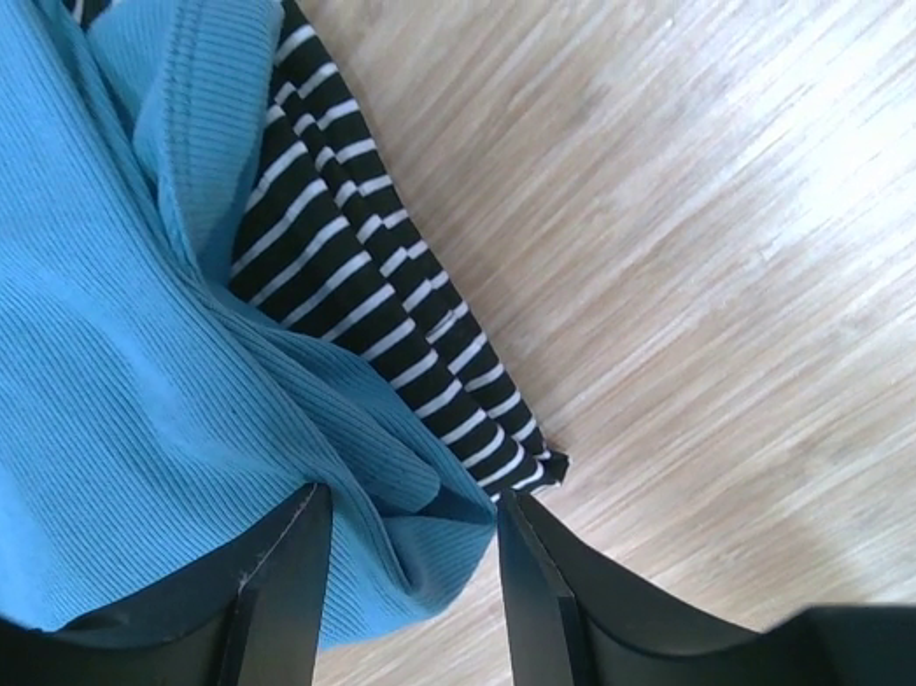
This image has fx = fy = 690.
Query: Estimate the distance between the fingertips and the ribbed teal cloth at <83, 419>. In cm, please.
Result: Distance from the claw tips to the ribbed teal cloth is estimated at 7.4 cm.
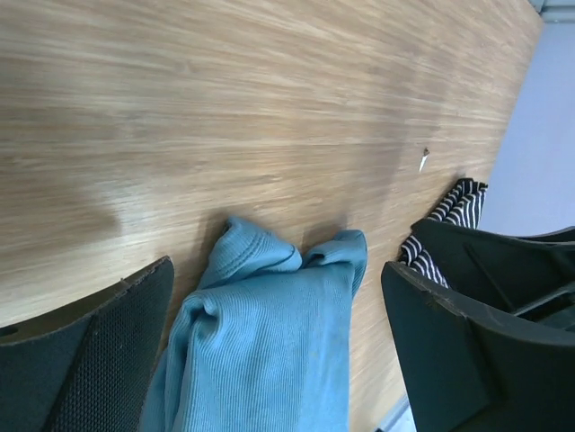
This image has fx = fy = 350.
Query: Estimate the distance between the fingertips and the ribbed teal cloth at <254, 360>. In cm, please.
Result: Distance from the claw tips to the ribbed teal cloth at <254, 360> is estimated at 8.1 cm.
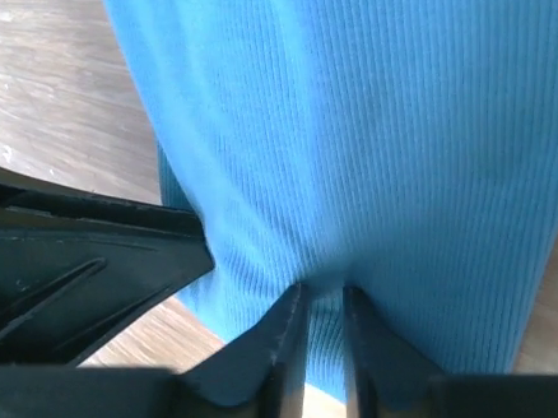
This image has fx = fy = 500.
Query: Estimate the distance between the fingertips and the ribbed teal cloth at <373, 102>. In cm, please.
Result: Distance from the claw tips to the ribbed teal cloth is estimated at 5.9 cm.
